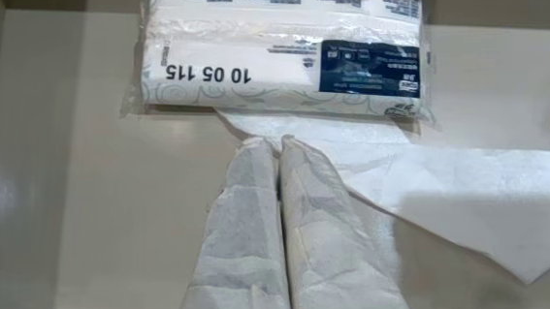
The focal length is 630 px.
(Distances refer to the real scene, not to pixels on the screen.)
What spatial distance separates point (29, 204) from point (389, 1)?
11.24 inches

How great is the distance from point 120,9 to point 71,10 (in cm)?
3.7

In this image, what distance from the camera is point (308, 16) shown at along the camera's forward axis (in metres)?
0.440

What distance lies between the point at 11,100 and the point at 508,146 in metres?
0.356

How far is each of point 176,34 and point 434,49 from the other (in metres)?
0.189

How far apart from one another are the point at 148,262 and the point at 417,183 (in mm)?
194

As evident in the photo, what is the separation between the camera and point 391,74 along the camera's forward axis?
0.436 metres

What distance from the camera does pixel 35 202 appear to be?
1.425 ft

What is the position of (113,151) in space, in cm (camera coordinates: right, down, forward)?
(-11.6, -0.2, 44.7)

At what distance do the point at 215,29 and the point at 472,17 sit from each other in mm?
194

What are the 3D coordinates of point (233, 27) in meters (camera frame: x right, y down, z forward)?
(-0.029, -0.084, 0.434)

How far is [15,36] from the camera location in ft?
1.510

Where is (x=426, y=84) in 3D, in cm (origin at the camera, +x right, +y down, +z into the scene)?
(10.1, -4.6, 44.6)

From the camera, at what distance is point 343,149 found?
0.452 m

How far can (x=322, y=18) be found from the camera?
1.444ft

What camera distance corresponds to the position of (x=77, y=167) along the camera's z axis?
0.442 meters

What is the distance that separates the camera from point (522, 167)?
46.3cm

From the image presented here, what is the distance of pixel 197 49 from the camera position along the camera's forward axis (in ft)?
1.405
